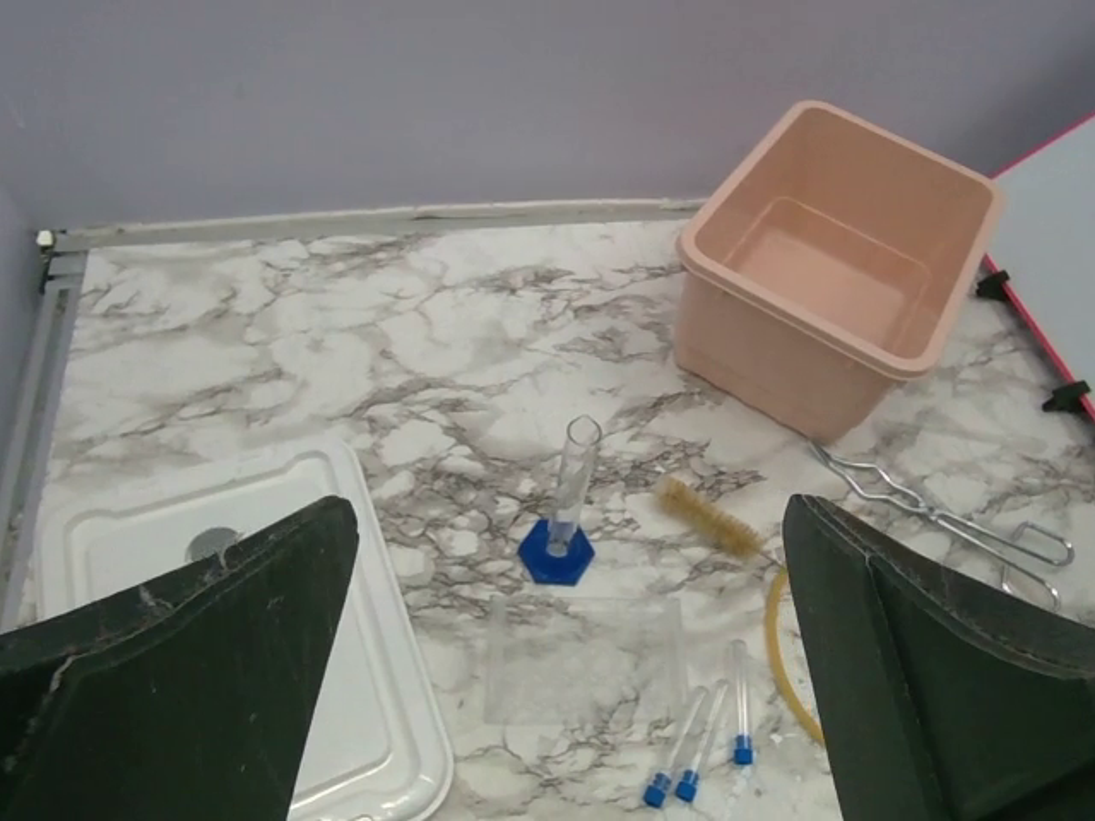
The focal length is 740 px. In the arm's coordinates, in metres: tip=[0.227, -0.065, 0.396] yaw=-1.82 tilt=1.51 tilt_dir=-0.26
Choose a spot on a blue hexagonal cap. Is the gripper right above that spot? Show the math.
Blue hexagonal cap: pixel (555, 568)
Where the gripper would land: (498, 819)
Error right in the picture ≈ 0.028 m
Error up in the picture ≈ 0.167 m
Picture right, in the arm's axes = (cos(yaw), sin(yaw)) = (cos(-1.82), sin(-1.82)) = (-0.247, -0.969)
Picture up, in the arm's axes = (-sin(yaw), cos(yaw)) = (0.969, -0.247)
Move = error right * picture right + error up * picture up = 0.028 * (-0.247, -0.969) + 0.167 * (0.969, -0.247) = (0.155, -0.068) m
Target = tip + move = (0.227, -0.065) + (0.155, -0.068) = (0.382, -0.133) m
Distance to move = sqrt(0.155^2 + (-0.068)^2) = 0.169 m
Lined up (within 0.02 m)? 0.169 >= 0.02, so no
